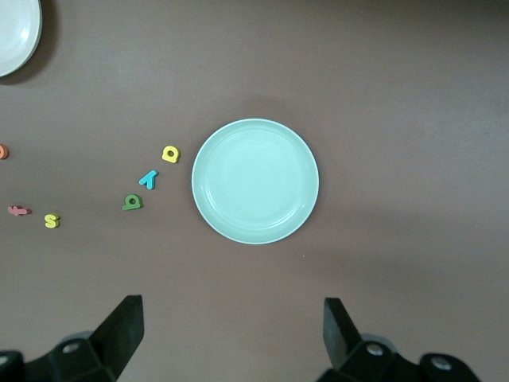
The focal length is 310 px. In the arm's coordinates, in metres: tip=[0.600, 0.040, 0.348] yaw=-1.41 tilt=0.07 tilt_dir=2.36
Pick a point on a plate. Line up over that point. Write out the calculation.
Plate: at (255, 181)
Spot straight below the gripper: (260, 195)
Error right in the picture ≈ -0.007 m
Error up in the picture ≈ 0.023 m
Picture right, in the arm's axes = (cos(yaw), sin(yaw)) = (cos(-1.41), sin(-1.41)) = (0.160, -0.987)
Picture up, in the arm's axes = (-sin(yaw), cos(yaw)) = (0.987, 0.160)
Move = error right × picture right + error up × picture up = -0.007 × (0.160, -0.987) + 0.023 × (0.987, 0.160) = (0.022, 0.011) m
Target = tip + move = (0.600, 0.040) + (0.022, 0.011) = (0.622, 0.051) m
Length of the move = √(0.022² + 0.011²) = 0.025 m
Lined up already (within 0.02 m)? 0.025 ≥ 0.02, so no
